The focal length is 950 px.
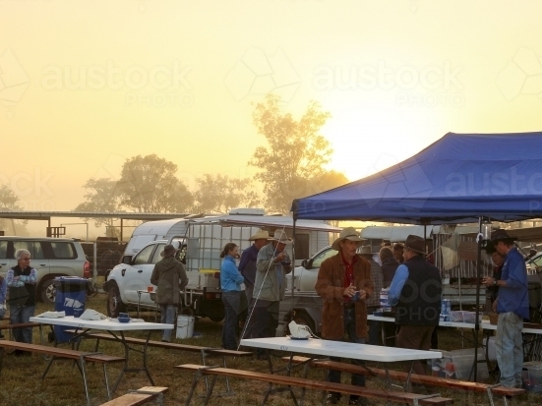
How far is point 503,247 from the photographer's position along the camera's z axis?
9.24m

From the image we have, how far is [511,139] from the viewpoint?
10.6 m

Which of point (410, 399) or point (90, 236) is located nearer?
point (410, 399)

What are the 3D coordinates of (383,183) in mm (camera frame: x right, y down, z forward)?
(1233, -216, 10354)

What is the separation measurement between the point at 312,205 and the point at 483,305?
386cm

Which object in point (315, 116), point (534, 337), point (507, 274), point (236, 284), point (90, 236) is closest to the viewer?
point (507, 274)

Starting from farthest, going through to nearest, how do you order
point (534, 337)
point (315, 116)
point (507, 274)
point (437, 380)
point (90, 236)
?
point (315, 116) > point (90, 236) > point (534, 337) > point (507, 274) > point (437, 380)

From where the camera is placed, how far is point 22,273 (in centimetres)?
1269

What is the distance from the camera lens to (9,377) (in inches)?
412

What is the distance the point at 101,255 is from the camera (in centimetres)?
3204

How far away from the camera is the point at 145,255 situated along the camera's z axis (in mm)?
17615

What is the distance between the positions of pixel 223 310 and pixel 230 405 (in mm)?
6848

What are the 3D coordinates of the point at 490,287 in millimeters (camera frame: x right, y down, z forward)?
(2474, 954, 10525)

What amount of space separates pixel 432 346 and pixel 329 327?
3761mm

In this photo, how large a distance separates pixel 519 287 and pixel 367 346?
2.14 metres

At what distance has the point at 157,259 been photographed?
1733 cm

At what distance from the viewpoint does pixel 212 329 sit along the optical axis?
15.8 m

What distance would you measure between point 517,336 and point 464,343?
4.83 metres

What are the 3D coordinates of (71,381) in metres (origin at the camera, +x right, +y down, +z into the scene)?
(-2.12, 1.91, 10.18)

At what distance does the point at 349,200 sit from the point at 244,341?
8.68 feet

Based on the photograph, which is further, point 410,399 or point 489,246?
point 489,246

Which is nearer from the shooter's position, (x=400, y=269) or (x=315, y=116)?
(x=400, y=269)

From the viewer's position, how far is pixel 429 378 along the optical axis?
7670 millimetres
